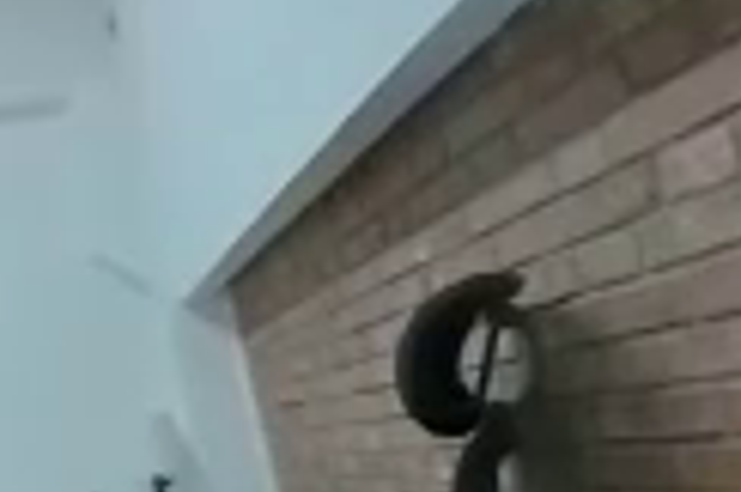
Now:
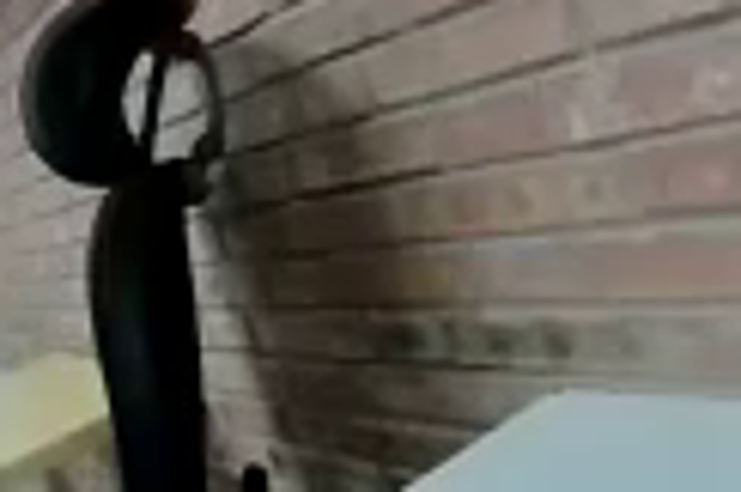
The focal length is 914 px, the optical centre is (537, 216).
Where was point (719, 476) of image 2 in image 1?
out of view
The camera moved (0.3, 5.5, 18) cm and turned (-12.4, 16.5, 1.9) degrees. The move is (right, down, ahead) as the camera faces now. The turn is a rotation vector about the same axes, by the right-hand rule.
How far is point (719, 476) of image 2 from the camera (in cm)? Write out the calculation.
Match in image 1: out of view, so can't triangulate
Estimated depth ≈ 50.8 cm
